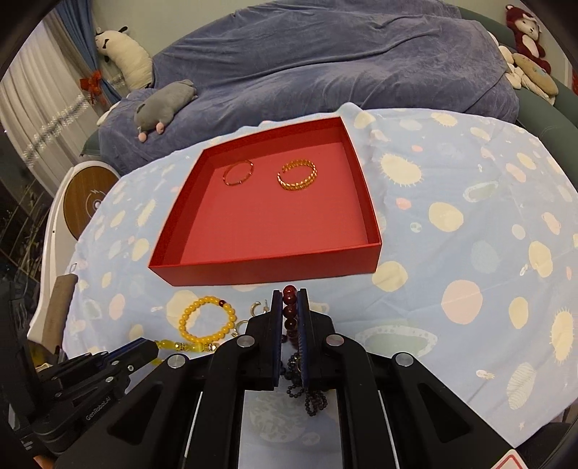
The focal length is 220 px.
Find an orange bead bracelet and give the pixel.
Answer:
[208, 319]

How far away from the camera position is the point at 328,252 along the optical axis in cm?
17.4

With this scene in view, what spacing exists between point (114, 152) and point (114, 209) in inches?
32.96

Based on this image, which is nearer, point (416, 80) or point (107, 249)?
point (107, 249)

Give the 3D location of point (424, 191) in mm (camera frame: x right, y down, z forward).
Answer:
(168, -65, 240)

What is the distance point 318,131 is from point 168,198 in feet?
0.970

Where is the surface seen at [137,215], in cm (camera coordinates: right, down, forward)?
(-31.8, -5.6, 38.5)

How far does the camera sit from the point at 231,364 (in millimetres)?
63

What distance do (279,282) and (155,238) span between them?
237mm

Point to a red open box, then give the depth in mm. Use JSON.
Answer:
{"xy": [267, 269], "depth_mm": 199}

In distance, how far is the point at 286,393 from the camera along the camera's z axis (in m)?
0.159

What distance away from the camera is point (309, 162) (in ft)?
1.020

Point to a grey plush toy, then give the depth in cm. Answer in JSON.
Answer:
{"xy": [163, 105], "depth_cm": 83.4}

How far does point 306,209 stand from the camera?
26.9 cm

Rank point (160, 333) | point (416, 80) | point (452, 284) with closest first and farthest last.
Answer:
1. point (452, 284)
2. point (160, 333)
3. point (416, 80)

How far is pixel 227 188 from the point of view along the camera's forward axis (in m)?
0.338

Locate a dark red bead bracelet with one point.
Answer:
(290,312)

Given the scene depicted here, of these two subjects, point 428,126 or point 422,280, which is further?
point 428,126

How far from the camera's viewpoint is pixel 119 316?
0.250 metres

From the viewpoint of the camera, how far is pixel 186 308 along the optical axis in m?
0.227

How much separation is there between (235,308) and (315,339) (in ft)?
0.514

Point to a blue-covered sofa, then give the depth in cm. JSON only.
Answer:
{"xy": [325, 65], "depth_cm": 79.6}
